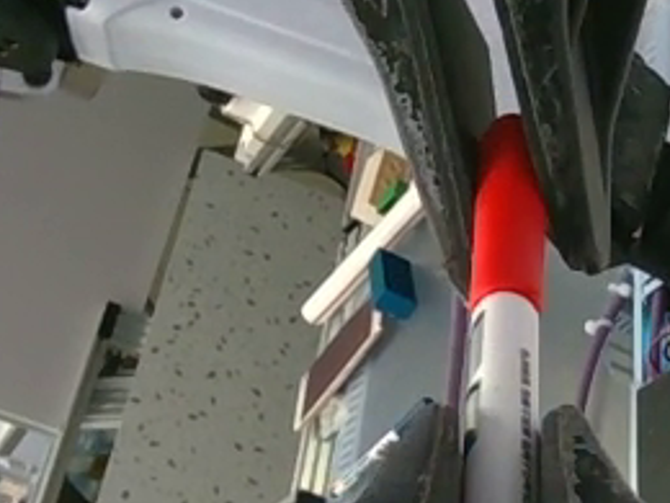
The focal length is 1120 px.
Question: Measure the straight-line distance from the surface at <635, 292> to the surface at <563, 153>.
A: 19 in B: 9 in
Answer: A: 19 in

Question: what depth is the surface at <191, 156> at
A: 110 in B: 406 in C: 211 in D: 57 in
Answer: A: 110 in

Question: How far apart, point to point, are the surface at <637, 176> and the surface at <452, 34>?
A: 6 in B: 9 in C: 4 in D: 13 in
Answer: D: 13 in

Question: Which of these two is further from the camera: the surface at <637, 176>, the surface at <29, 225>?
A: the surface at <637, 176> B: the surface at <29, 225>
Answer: B: the surface at <29, 225>

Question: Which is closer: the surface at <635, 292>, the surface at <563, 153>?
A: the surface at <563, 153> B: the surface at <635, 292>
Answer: A: the surface at <563, 153>

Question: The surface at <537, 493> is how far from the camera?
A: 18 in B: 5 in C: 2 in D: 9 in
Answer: B: 5 in

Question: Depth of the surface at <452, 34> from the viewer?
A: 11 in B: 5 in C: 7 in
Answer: C: 7 in

